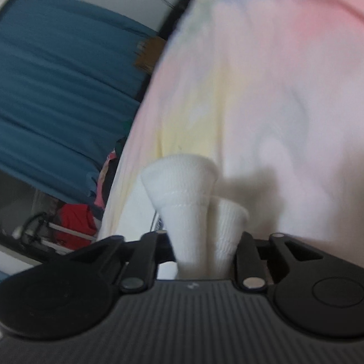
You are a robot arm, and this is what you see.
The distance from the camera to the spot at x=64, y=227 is 1.26 meters.
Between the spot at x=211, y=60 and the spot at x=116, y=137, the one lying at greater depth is the spot at x=116, y=137.
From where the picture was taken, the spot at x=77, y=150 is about 1.54 meters away.
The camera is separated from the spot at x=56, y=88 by 1.39 meters.
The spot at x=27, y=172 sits 1.36 meters from the camera.
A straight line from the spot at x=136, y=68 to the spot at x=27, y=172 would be 1.24 meters long.
